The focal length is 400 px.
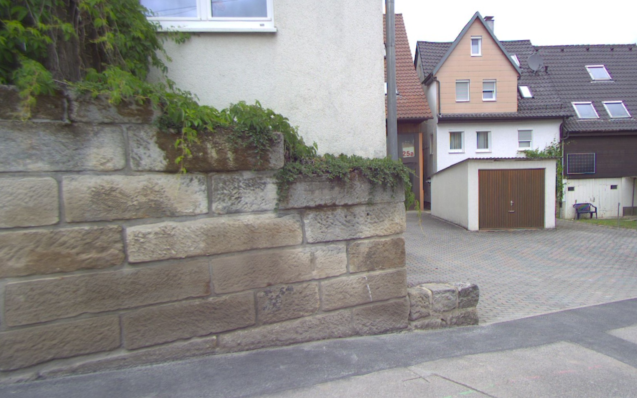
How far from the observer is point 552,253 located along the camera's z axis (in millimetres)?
9734

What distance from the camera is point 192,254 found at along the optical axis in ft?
10.6

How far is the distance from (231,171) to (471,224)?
12537 millimetres

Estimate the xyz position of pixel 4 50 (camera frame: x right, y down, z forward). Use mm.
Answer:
(-2143, -976, 2979)

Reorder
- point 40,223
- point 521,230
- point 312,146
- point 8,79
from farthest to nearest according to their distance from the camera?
point 521,230
point 312,146
point 40,223
point 8,79

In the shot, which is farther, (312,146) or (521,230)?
(521,230)

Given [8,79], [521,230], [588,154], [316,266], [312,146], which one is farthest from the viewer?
[588,154]

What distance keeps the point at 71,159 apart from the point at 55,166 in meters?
0.10

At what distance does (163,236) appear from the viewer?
3173mm

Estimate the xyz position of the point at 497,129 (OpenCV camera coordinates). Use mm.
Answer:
(9705, -3597, 21363)

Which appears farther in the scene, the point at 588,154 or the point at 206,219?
the point at 588,154

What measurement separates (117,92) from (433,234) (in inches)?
463

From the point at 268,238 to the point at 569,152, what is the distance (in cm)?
2294

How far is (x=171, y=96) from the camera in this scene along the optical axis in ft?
10.7

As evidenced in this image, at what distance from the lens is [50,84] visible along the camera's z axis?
2978 mm

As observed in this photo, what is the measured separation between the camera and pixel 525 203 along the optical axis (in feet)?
46.6

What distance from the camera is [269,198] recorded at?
11.5ft

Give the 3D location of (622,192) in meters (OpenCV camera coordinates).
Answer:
(16.98, -0.35, 21.37)

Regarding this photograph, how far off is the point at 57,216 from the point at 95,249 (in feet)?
1.04

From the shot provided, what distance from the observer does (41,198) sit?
9.40 feet

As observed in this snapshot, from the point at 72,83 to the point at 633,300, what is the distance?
7.28 metres

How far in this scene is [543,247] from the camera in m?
10.5

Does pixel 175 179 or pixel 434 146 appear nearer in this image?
pixel 175 179
